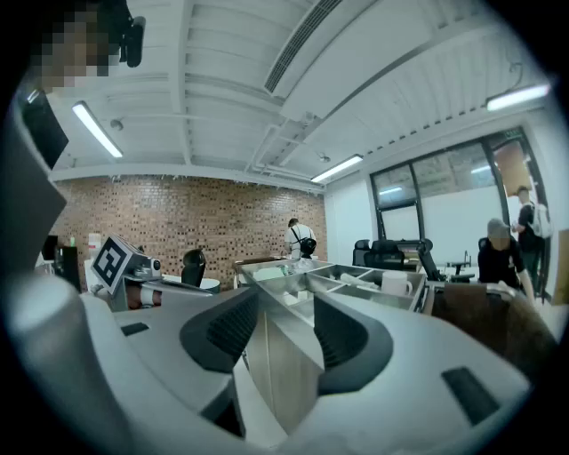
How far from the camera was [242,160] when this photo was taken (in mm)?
2515

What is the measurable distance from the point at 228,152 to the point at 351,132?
7.128 feet

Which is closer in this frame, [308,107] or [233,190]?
[308,107]

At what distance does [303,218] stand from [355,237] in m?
1.297

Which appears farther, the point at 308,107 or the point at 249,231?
the point at 249,231

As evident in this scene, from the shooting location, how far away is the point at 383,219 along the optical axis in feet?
7.978

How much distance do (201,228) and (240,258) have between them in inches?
36.59

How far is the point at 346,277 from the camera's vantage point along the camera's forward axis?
0.361 meters

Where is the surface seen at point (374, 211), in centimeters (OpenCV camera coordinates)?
(191.2, -30.8, 252.8)

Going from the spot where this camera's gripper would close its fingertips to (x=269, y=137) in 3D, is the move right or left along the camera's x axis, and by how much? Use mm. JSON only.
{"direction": "left", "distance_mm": 207}

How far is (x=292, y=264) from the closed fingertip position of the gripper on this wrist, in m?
0.791

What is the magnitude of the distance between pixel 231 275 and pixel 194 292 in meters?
2.590

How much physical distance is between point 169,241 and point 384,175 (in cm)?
438.5

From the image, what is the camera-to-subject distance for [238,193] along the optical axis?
102.86 inches

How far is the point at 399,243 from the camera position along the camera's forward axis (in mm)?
2111

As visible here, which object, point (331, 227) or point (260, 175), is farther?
point (331, 227)

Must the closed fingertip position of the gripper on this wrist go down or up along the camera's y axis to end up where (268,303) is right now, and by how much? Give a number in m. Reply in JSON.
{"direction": "down", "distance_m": 0.164}

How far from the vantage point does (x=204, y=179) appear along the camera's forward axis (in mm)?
2313

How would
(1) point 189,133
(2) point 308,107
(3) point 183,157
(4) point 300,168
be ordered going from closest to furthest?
(2) point 308,107 < (1) point 189,133 < (3) point 183,157 < (4) point 300,168

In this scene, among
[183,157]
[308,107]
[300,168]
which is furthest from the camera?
[300,168]

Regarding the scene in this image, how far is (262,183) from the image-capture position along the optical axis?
2.826 meters

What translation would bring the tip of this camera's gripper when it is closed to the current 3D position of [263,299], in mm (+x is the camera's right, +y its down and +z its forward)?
(-57, 170, 259)

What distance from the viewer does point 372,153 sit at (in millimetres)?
2204

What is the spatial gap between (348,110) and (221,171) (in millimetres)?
2395

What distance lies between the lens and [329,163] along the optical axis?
9.091ft

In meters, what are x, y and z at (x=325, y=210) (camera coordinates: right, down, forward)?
(1.131, -0.425, 3.600)

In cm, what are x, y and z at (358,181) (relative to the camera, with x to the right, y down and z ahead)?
(165.8, -98.6, 270.5)
